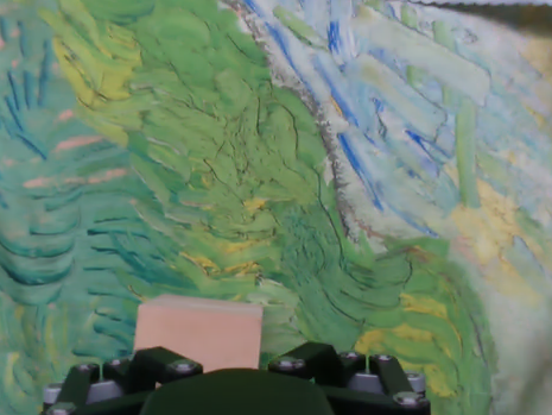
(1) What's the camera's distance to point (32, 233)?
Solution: 31.4 centimeters.
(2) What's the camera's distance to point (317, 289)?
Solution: 31.6 centimeters.
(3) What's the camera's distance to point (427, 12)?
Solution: 32.5 centimeters.
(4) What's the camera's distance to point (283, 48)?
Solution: 32.2 centimeters.
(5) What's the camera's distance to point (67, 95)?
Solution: 31.9 centimeters.
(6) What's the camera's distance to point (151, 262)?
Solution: 31.6 centimeters.
